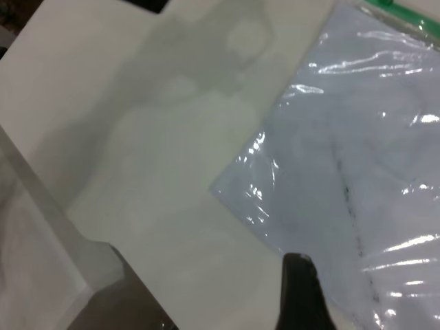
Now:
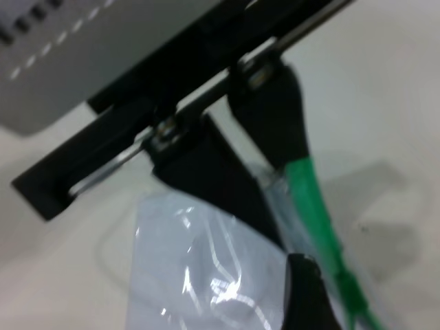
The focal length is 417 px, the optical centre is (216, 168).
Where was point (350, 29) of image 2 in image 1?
out of view
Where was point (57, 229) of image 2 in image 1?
[160, 149]
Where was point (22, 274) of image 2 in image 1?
[148, 187]
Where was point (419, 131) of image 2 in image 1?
out of view
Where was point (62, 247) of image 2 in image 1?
[170, 158]
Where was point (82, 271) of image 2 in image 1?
[193, 167]
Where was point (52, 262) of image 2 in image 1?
[167, 170]
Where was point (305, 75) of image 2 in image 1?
out of view
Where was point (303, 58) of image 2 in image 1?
out of view
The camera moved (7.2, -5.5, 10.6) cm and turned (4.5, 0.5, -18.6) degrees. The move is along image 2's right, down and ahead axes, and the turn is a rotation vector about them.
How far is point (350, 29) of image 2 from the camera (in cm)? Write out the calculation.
Match in image 1: out of view, so can't triangulate
Depth: about 34.8 cm
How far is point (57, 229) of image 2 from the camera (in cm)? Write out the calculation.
Match in image 1: (160, 149)
Lens distortion: small
With the camera's turn undone = (160, 149) rotated by (-4.5, -0.5, 18.6) degrees = (160, 164)
Parallax in x = 160 - 57 = 103 px
Pixels from centre = 160 - 216 = -56 px
Depth = (focal length * move right - pixels from centre * move ahead) / parallax = (417 * 7.2 - (-56) * 10.6) / 103 = (3002.4 - (-593.6)) / 103 = 3596 / 103 = 34.9 cm
